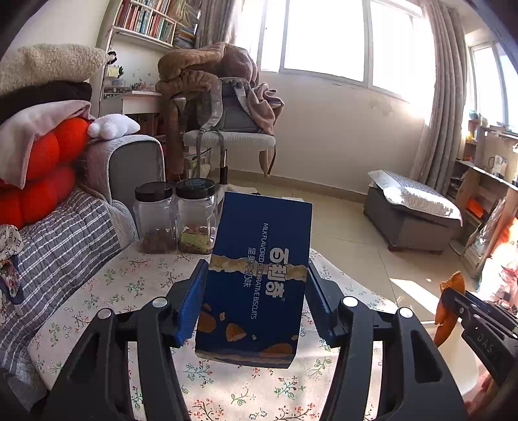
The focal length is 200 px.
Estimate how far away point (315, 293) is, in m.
0.090
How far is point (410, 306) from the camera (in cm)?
60.5
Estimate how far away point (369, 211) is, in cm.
133.6
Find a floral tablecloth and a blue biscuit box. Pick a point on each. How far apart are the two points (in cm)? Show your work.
Floral tablecloth: at (129, 291), depth ≈ 32.0 cm
Blue biscuit box: at (259, 259), depth ≈ 10.4 cm
Difference across the image ≈ 28.4 cm
Depth difference = 32.0 − 10.4 = 21.6 cm
Total distance = √(difference across the image² + depth difference²) = √(28.4² + 21.6²) = 35.7 cm
